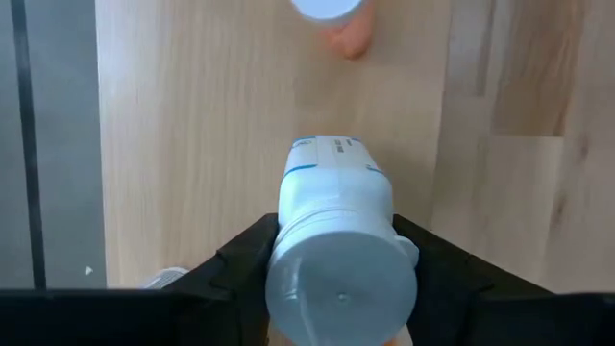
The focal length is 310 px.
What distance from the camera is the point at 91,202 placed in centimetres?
117.1

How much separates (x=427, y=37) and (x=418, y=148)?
0.05m

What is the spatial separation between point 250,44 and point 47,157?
1.42 m

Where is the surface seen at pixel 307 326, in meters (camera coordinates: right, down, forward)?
(-0.001, 0.038, 0.077)

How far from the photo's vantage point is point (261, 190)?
159 millimetres

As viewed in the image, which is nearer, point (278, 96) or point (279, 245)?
point (279, 245)

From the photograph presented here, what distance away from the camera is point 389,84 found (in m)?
0.14

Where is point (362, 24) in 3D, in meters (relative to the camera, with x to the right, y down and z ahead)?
(0.024, -0.067, 0.138)

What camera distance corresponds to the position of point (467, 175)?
181mm

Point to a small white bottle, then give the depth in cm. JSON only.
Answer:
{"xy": [335, 239], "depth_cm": 7.1}

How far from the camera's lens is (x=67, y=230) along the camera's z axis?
1.22m

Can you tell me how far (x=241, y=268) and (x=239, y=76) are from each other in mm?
115

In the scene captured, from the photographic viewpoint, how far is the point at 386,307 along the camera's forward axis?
0.07 m

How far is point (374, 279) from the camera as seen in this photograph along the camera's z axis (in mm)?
73

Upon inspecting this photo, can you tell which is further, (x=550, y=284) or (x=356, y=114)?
(x=550, y=284)

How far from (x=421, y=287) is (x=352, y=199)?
0.093 ft

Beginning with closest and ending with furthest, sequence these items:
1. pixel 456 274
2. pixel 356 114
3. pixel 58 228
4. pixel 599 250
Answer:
1. pixel 456 274
2. pixel 356 114
3. pixel 599 250
4. pixel 58 228

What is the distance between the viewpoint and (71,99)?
3.678 ft
